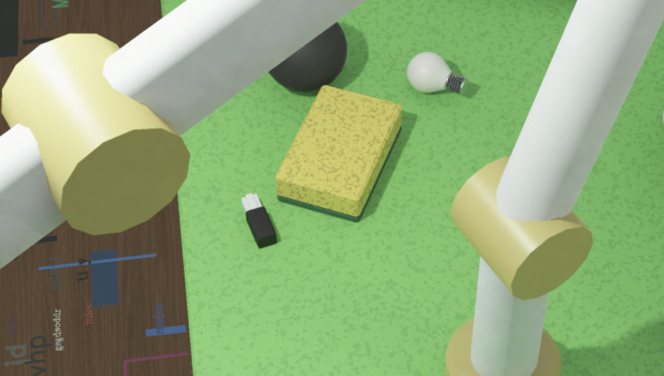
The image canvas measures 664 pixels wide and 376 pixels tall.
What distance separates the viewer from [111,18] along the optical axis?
85.22 inches

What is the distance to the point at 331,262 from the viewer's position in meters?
1.042

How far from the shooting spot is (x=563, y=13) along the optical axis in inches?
47.33

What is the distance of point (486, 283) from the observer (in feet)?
2.839

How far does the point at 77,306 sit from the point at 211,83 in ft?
4.224

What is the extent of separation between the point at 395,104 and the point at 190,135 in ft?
0.525

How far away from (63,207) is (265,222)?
0.480 metres

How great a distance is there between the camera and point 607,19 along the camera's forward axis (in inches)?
28.55

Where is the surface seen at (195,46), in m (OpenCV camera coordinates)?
(-0.055, -0.057, 0.582)

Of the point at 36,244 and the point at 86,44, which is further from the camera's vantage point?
the point at 36,244

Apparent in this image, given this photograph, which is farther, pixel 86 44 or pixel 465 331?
pixel 465 331

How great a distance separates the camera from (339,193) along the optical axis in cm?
104.7

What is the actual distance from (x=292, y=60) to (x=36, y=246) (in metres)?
0.882

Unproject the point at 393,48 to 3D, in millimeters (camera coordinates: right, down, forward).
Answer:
(50, -113, 1180)

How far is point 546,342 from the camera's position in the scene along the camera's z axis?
953 millimetres

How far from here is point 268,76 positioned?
3.812 feet
